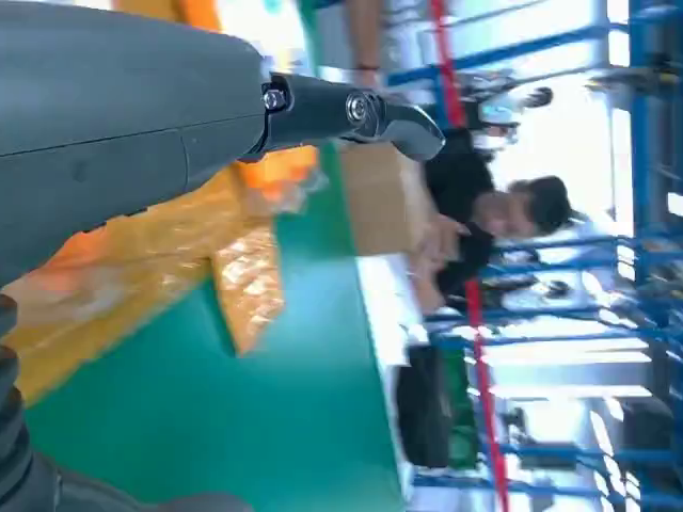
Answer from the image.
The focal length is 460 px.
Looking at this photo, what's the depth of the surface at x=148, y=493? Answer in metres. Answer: About 0.35 m.
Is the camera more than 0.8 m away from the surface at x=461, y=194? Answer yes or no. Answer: Yes.
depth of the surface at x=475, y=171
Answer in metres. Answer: About 1.53 m.
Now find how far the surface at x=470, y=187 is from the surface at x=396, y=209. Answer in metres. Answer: About 0.76 m.
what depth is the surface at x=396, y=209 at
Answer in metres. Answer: About 0.86 m.
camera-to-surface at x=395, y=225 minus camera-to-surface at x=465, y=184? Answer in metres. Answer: About -0.67 m.
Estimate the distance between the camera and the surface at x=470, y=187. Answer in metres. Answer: About 1.53 m.
